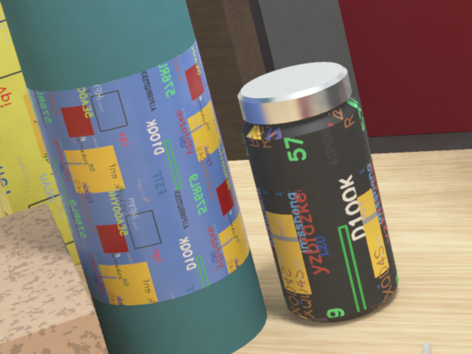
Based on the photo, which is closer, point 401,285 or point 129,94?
point 129,94

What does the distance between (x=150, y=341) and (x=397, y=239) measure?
0.172 metres

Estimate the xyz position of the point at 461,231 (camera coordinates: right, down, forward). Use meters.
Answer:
(0.128, 0.031, 0.740)

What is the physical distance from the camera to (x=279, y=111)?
0.631 m

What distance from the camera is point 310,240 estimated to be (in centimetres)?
65.0

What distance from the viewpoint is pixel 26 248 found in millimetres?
696

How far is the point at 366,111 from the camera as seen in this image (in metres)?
3.708

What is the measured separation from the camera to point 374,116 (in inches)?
145.76

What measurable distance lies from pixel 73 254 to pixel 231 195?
0.665 feet

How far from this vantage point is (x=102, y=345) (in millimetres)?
600

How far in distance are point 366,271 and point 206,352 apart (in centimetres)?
9.1

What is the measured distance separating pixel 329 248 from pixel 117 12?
0.518 ft

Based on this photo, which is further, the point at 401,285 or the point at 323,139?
the point at 401,285

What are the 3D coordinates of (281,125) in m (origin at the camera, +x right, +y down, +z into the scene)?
(0.022, -0.025, 0.636)

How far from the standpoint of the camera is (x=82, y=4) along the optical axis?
60.0 cm

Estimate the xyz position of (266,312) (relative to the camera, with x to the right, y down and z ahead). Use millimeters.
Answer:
(16, 73, 701)

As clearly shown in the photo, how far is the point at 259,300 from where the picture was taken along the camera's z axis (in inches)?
26.98

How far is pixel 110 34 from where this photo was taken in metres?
0.606

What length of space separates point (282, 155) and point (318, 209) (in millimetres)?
33

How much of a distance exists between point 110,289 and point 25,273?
0.044 metres
